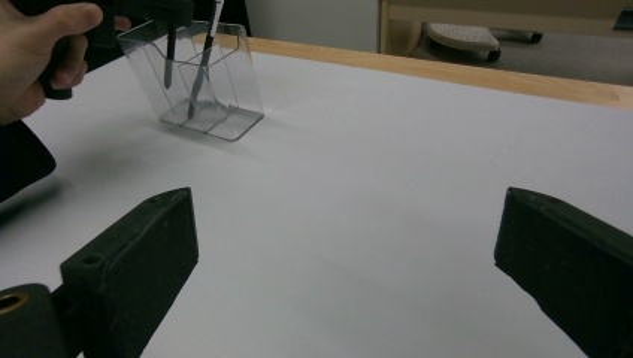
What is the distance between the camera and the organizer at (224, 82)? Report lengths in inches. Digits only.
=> 12.2
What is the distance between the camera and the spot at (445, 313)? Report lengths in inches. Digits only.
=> 7.7
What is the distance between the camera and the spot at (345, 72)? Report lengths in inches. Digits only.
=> 17.2
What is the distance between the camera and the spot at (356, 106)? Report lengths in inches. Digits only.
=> 14.7
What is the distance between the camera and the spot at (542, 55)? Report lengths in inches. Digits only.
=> 66.6
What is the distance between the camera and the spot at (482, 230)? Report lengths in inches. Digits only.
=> 9.3
